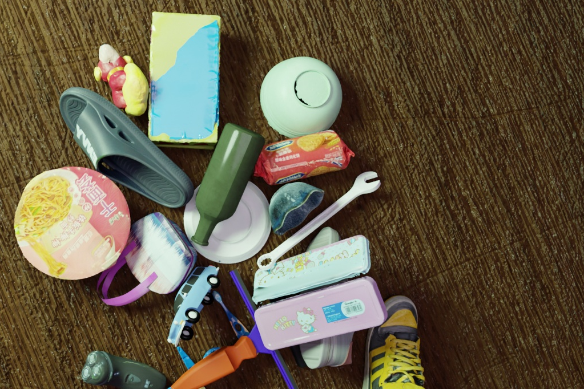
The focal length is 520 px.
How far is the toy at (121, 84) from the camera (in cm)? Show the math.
Opposite edges: (98, 49), (146, 110)
Physical size parallel to the image plane ≈ 13.0 cm
Size in pixels = √((146 − 98)² + (110 − 49)²) = 78 px
Depth = focal length × physical size / size in pixels = 520 × 13.0 / 78 = 86.7 cm
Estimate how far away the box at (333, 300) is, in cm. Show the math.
Opposite edges: (254, 318), (378, 286)
Physical size parallel to the image plane ≈ 20.3 cm
Size in pixels = √((378 − 254)² + (318 − 286)²) = 128 px
Depth = focal length × physical size / size in pixels = 520 × 20.3 / 128 = 82.5 cm
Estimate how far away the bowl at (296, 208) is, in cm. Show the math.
Opposite edges: (320, 188), (275, 234)
Physical size parallel to the image plane ≈ 10.9 cm
Size in pixels = √((320 − 275)² + (234 − 188)²) = 64 px
Depth = focal length × physical size / size in pixels = 520 × 10.9 / 64 = 88.6 cm
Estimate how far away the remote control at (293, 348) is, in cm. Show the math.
Opposite edges: (280, 298), (300, 367)
Physical size parallel to the image plane ≈ 12.7 cm
Size in pixels = √((300 − 280)² + (367 − 298)²) = 72 px
Depth = focal length × physical size / size in pixels = 520 × 12.7 / 72 = 91.7 cm
